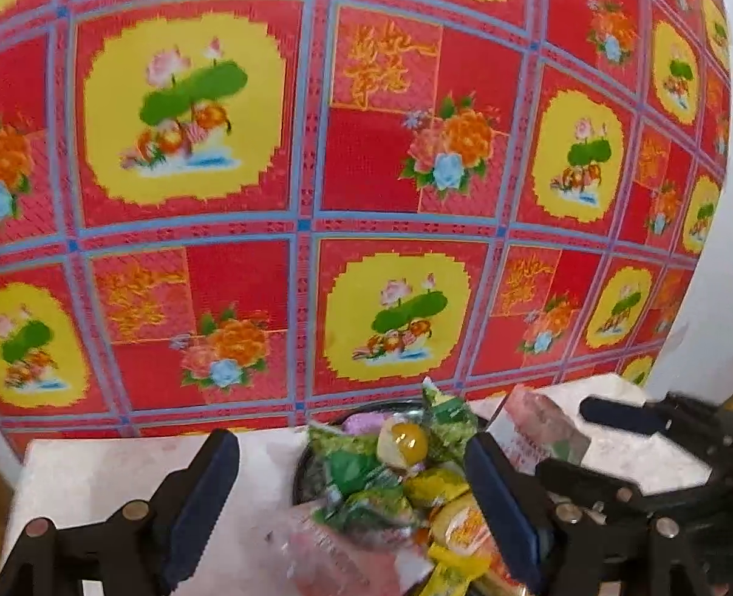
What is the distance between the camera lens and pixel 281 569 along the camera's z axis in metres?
0.167

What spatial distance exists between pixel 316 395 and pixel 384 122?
0.681ft

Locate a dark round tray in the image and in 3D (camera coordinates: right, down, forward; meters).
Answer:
[308,472], at (-0.037, 0.110, 0.215)

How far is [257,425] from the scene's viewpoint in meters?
0.284

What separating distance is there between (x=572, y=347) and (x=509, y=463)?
0.339 metres

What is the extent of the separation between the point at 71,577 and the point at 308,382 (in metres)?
0.235

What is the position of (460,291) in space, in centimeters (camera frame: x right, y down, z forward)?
(7.3, -0.6, 28.4)

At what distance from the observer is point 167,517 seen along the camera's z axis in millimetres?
64

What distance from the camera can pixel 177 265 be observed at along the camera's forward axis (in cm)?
20.6

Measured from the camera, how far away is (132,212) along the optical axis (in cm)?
18.2

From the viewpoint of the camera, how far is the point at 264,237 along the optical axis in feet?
0.714

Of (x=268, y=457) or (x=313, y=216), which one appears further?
(x=268, y=457)

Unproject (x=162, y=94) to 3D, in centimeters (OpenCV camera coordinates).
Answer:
(-10.7, -11.4, 15.7)

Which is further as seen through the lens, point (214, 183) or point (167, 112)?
point (214, 183)

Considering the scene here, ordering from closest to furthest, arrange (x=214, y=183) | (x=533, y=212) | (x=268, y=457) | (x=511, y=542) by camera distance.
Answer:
(x=511, y=542)
(x=214, y=183)
(x=268, y=457)
(x=533, y=212)

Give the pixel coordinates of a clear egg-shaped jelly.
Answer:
(403,443)

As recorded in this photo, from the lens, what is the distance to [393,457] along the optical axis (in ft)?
0.567

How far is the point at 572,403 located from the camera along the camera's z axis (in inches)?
13.00

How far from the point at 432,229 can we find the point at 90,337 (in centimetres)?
25.0

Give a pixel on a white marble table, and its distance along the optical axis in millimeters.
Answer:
(135, 482), 198 millimeters
